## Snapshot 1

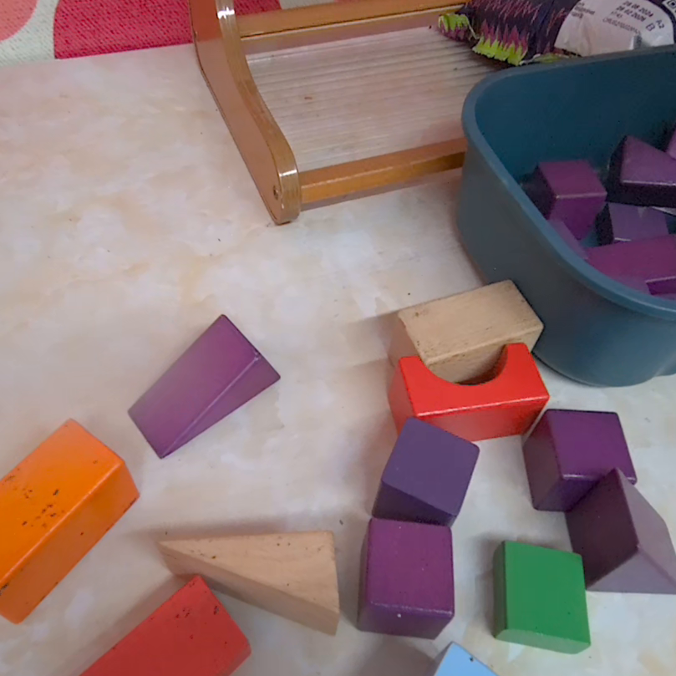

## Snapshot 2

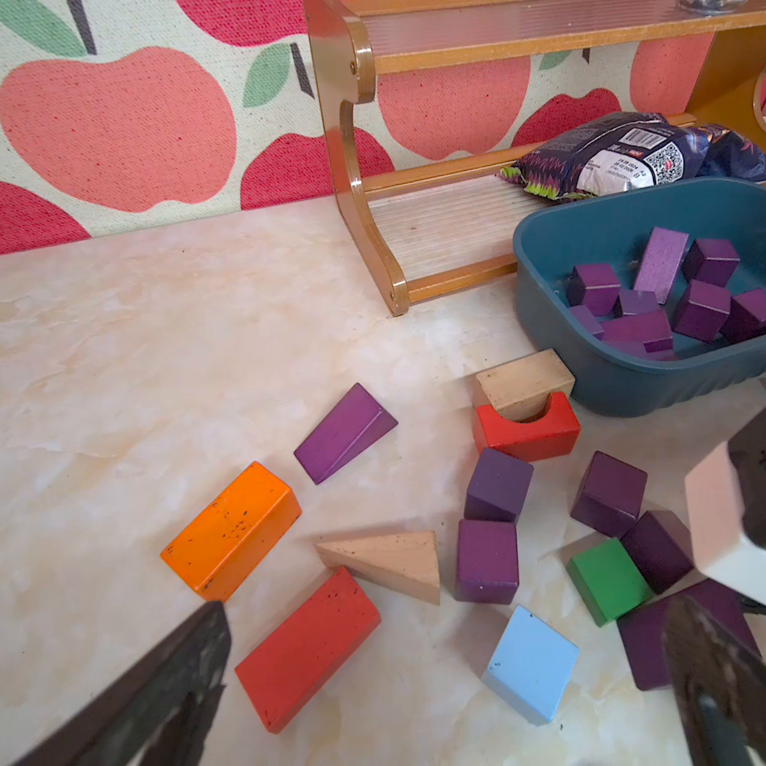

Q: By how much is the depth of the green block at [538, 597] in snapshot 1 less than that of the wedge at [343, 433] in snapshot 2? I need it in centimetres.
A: 6.8
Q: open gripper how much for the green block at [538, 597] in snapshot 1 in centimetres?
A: 3.2
